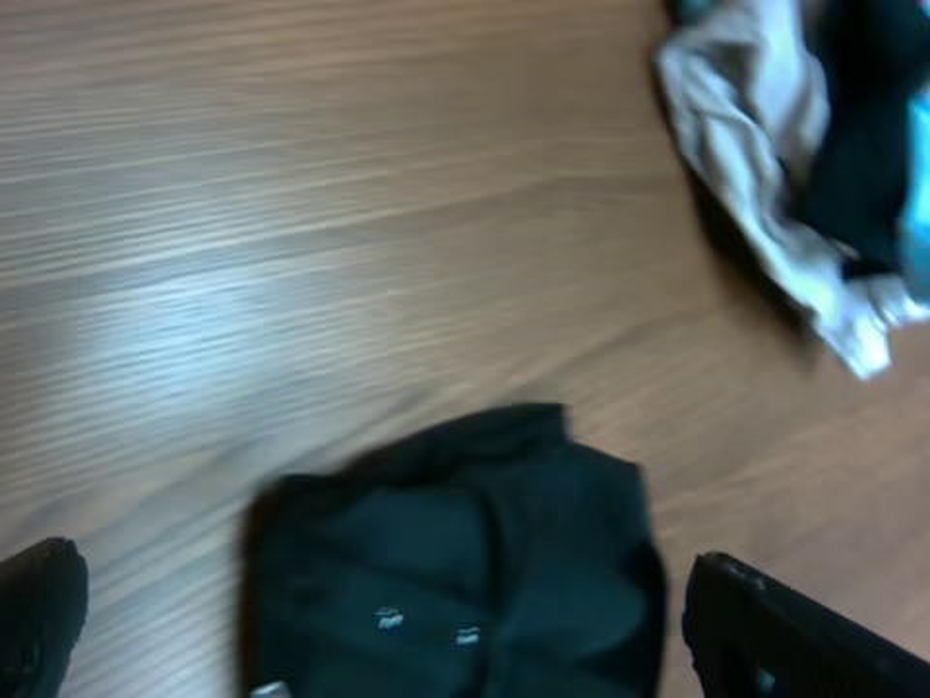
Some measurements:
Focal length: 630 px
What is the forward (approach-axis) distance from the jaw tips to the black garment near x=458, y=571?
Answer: It's 13.0 cm.
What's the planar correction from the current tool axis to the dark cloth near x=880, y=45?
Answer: It's 27.7 cm right and 7.2 cm up.
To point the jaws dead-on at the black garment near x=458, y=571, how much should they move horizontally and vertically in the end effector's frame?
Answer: Go 3.0 cm right and 13.1 cm down.
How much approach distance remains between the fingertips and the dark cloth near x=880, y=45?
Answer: 32.1 cm in the pointing direction.
